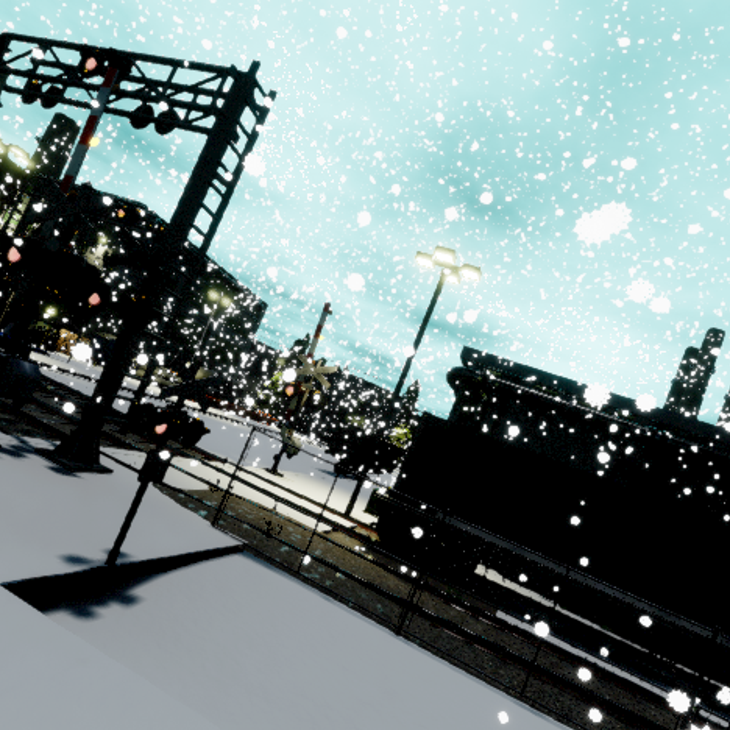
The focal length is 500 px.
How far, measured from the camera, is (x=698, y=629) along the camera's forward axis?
36.2 feet

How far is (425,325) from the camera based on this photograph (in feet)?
60.0

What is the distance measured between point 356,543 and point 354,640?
21.4 feet

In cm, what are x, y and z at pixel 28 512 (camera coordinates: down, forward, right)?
(205, 672, -462)

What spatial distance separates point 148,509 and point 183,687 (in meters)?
4.62

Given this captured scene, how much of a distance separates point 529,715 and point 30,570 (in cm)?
693

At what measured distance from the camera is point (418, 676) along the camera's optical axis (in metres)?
6.77

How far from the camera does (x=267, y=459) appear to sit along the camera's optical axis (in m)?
27.1

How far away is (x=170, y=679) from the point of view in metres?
4.98

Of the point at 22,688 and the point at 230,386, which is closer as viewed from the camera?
the point at 22,688

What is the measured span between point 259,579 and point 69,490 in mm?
3551

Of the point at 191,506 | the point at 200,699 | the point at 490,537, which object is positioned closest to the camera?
the point at 200,699

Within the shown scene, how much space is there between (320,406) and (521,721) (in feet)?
47.8

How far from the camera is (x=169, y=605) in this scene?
20.9ft

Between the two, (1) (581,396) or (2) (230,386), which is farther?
(2) (230,386)

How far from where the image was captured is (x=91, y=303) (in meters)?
10.1

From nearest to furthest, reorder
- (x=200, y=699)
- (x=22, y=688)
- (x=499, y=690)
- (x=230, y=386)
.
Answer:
(x=22, y=688) → (x=200, y=699) → (x=499, y=690) → (x=230, y=386)

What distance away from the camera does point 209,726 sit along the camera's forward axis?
3.83 metres

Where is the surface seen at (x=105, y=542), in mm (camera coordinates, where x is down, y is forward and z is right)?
(2482, 6738, -3604)

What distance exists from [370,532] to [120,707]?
12.8m

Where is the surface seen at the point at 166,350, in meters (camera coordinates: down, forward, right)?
(-1.34, 54.69, -21.67)

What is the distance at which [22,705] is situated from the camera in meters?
3.32

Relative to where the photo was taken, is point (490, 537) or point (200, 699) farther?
point (490, 537)
